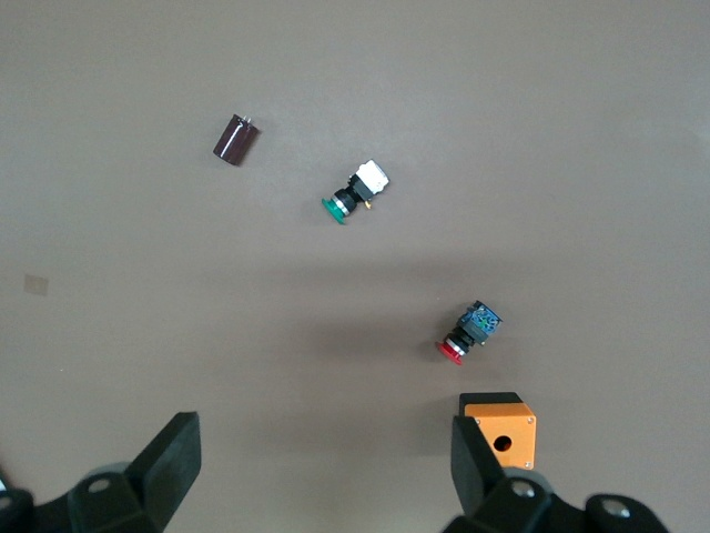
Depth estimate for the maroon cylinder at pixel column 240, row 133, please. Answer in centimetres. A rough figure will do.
49
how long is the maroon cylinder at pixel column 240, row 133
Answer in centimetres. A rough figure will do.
5
